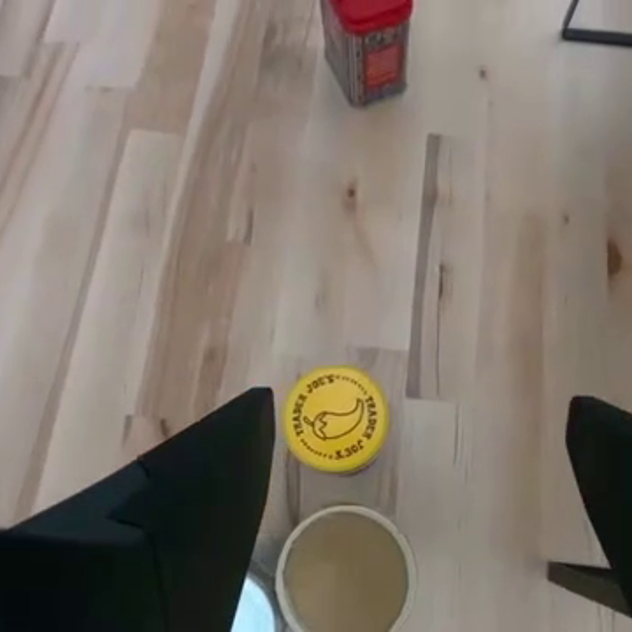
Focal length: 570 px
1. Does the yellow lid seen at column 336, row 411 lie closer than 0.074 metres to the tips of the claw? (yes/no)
No.
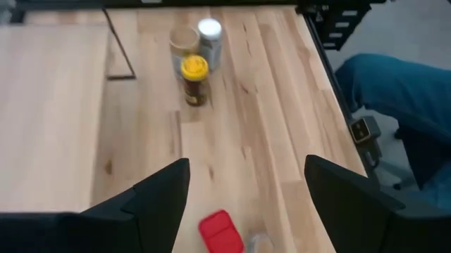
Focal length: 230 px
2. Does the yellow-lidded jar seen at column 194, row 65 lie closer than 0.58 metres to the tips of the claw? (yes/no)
Yes.
